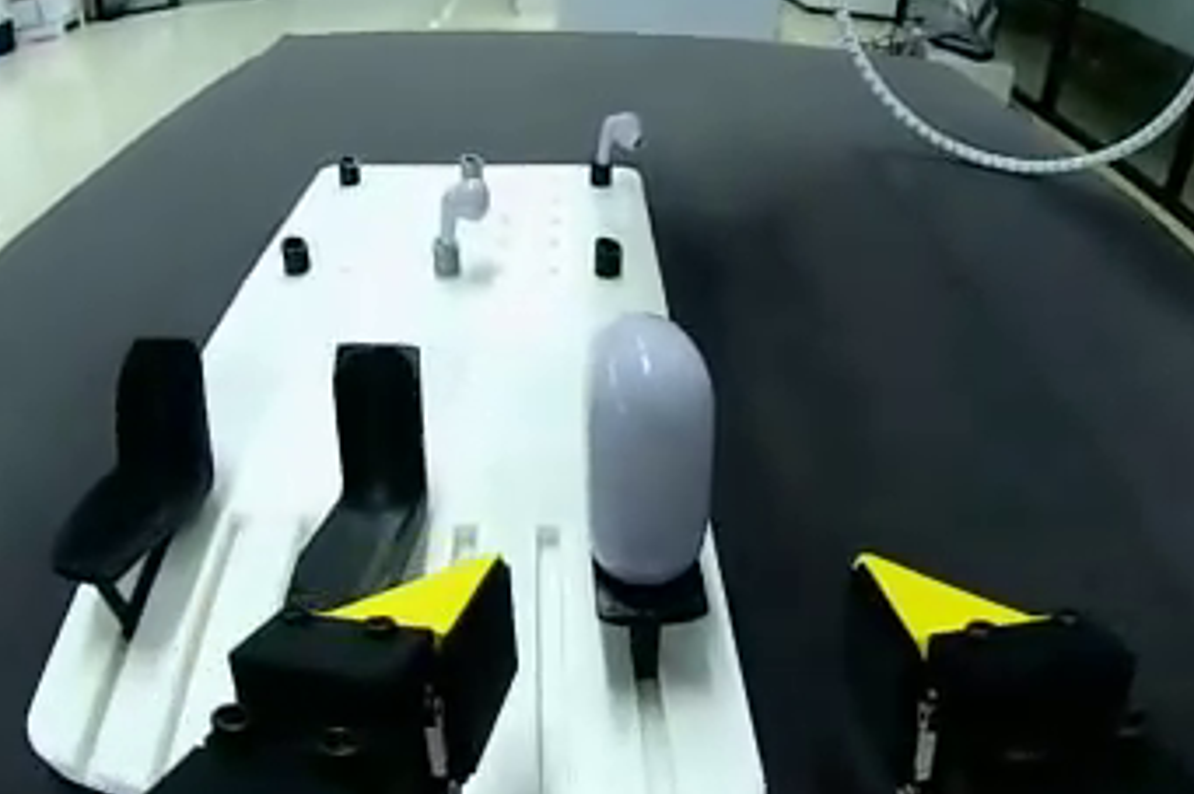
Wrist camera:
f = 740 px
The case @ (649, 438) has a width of 2 centimetres.
